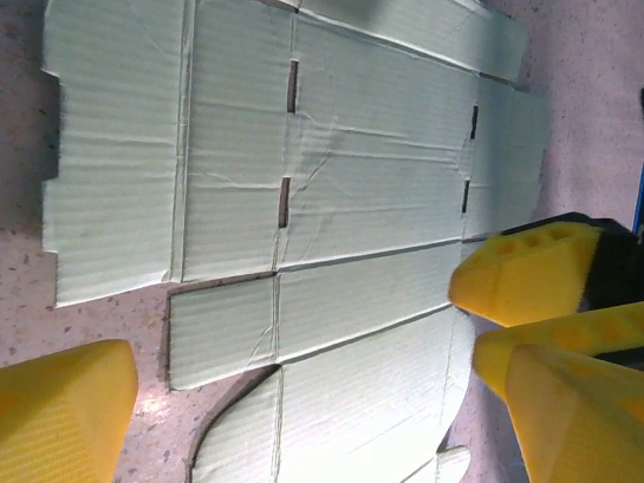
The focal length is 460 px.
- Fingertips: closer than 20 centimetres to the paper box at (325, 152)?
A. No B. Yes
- B.
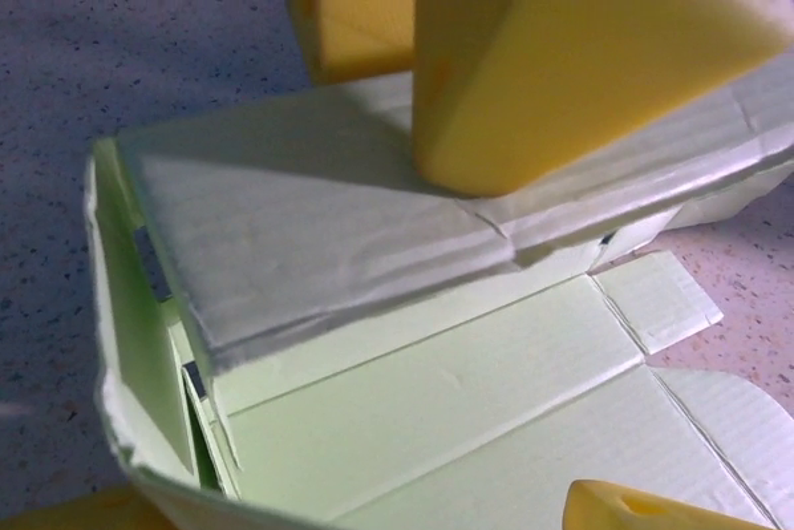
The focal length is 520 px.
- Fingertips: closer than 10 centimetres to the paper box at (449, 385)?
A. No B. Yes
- B.
